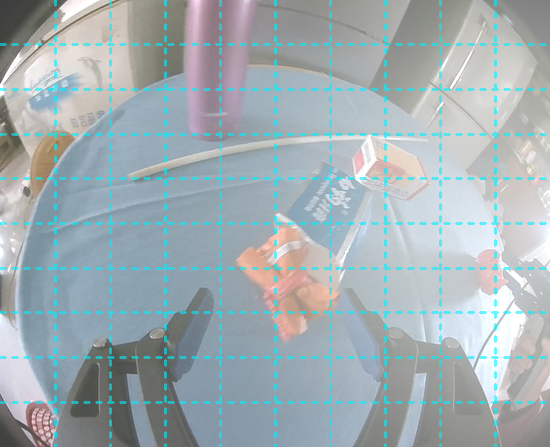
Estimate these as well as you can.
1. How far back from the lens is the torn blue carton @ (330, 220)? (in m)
~0.145 m
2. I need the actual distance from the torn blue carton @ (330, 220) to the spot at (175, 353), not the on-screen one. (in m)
~0.125 m
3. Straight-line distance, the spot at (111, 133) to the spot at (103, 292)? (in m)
~0.219 m
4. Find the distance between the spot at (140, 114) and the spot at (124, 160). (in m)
~0.108 m
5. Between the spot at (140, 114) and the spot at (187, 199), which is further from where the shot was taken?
the spot at (140, 114)
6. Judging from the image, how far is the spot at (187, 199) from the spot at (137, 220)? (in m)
~0.049 m
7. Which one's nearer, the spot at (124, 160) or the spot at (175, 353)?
the spot at (175, 353)
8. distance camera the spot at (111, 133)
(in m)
~0.197 m
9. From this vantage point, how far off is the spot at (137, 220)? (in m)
~0.153 m
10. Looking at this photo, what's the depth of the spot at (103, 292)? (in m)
~0.120 m
